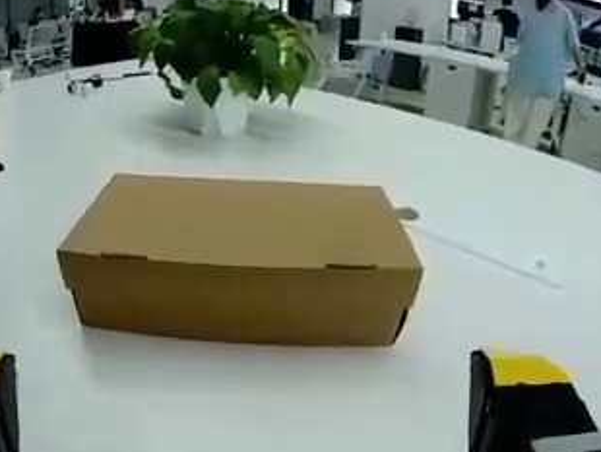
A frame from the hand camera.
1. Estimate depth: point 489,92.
309.8 centimetres
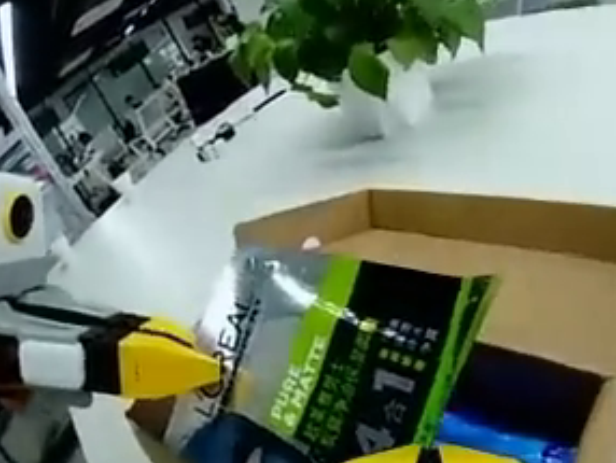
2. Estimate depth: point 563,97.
50.5 centimetres
